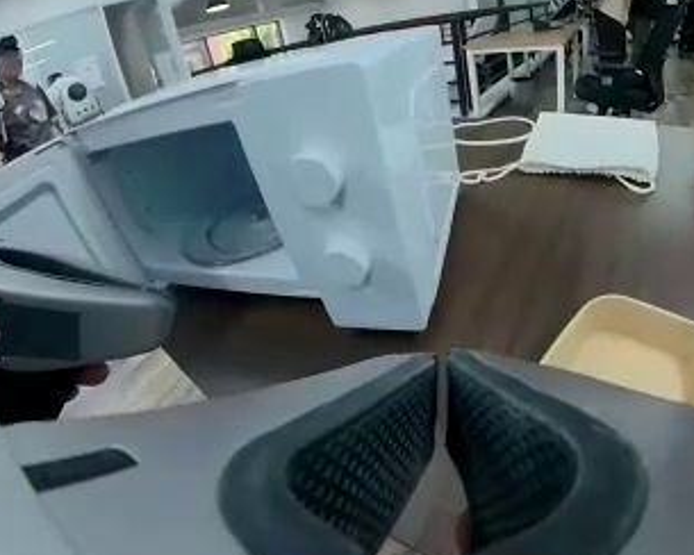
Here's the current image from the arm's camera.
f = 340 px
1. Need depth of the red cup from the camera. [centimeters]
red cup not visible
